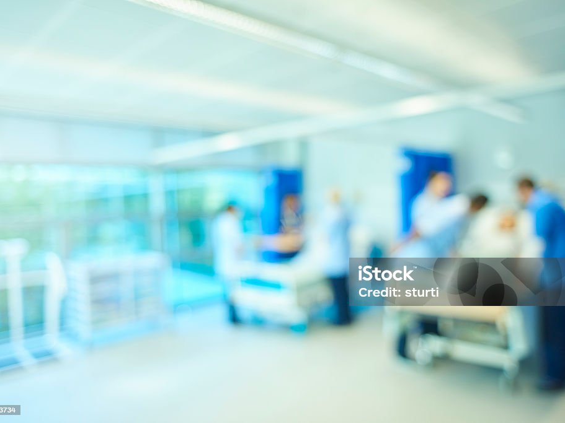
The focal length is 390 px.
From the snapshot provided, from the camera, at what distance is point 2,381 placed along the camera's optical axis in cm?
171

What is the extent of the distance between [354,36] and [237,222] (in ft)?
8.26

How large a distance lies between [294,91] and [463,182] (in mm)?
2453

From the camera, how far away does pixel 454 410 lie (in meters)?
2.10

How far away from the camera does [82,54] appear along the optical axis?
2593mm

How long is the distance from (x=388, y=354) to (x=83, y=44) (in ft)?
10.5

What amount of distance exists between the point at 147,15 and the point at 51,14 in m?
0.47

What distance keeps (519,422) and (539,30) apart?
2472 millimetres

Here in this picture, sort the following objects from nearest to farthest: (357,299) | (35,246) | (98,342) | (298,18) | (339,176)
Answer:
(357,299) → (298,18) → (35,246) → (98,342) → (339,176)

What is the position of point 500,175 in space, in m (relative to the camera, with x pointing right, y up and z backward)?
(2.50, 0.41, -4.41)

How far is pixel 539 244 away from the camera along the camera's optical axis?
2604 millimetres

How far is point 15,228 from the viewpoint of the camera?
7.63 ft

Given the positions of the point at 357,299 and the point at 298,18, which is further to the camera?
the point at 298,18

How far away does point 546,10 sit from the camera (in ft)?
7.60

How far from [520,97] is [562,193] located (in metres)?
1.03

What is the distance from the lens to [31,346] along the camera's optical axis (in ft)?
8.77

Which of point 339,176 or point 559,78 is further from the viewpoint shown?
point 339,176

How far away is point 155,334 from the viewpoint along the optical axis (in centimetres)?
396

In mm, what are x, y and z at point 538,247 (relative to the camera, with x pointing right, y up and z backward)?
(1786, -252, -2691)

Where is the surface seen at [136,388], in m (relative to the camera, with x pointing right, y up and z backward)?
(-0.85, -1.04, -2.28)

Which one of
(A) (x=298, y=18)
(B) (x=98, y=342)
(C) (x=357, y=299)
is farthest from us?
(B) (x=98, y=342)

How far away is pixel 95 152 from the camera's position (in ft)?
9.20

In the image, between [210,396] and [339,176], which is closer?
[210,396]
